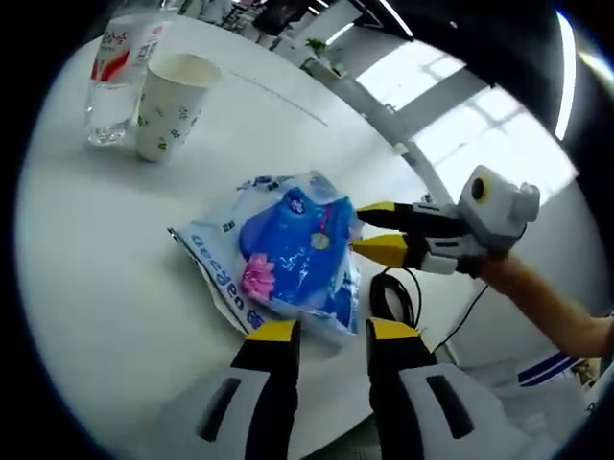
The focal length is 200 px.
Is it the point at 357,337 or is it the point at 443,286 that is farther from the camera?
the point at 443,286

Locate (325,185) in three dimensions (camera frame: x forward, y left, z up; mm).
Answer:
(262, 2, 65)

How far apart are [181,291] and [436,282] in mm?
589

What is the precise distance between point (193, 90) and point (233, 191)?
0.320 feet

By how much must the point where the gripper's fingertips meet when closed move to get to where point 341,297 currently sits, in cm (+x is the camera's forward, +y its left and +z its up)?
(4.9, -1.5, -0.5)

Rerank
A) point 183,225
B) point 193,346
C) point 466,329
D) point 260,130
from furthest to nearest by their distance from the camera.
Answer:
1. point 466,329
2. point 260,130
3. point 183,225
4. point 193,346

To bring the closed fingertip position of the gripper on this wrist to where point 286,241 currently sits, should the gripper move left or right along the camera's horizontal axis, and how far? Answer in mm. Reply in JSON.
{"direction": "left", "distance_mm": 32}

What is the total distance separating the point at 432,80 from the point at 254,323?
370.6 centimetres

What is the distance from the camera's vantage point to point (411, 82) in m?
2.483

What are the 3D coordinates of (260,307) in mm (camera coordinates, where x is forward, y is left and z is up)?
(130, 46, -50)

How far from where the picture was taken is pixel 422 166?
2.302m

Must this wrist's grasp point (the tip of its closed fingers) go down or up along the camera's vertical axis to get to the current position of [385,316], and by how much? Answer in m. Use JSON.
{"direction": "down", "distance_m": 0.050}

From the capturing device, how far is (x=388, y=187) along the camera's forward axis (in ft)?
1.901

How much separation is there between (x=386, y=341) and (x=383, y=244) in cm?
9.6

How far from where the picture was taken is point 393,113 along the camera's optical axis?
199.0 cm

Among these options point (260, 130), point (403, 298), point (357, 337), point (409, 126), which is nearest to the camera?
point (357, 337)

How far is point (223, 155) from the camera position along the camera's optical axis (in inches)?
7.19

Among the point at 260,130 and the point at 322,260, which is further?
the point at 260,130

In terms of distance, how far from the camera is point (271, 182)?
0.208m

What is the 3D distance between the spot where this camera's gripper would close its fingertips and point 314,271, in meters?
0.047

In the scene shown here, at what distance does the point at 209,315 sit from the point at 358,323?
6.09 inches

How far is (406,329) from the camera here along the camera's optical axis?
9.2 centimetres

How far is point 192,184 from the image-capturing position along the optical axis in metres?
0.143

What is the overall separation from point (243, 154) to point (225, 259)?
0.442 ft

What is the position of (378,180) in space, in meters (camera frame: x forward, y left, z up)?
(0.537, -0.142, 0.151)

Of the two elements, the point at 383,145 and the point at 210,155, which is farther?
the point at 383,145

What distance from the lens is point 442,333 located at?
1.247 feet
